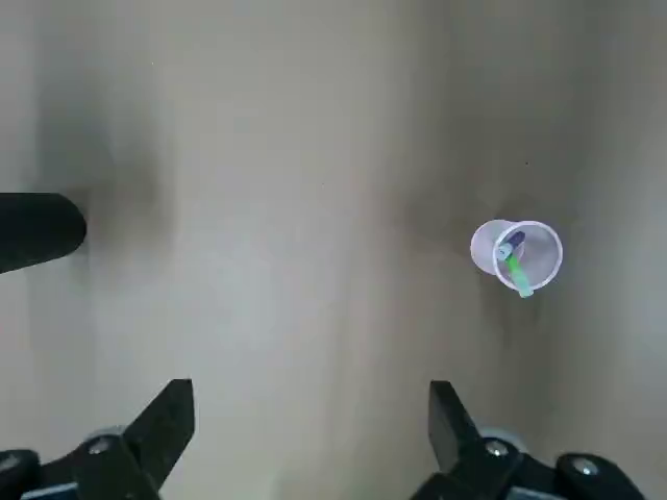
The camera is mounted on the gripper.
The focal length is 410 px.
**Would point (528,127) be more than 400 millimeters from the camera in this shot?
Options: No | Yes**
Yes

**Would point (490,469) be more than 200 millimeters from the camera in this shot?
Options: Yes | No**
No

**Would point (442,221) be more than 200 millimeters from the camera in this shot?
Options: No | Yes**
Yes

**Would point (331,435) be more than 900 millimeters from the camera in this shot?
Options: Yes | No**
No

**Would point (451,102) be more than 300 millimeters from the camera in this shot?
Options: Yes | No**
Yes

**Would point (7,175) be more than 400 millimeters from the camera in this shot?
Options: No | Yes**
Yes

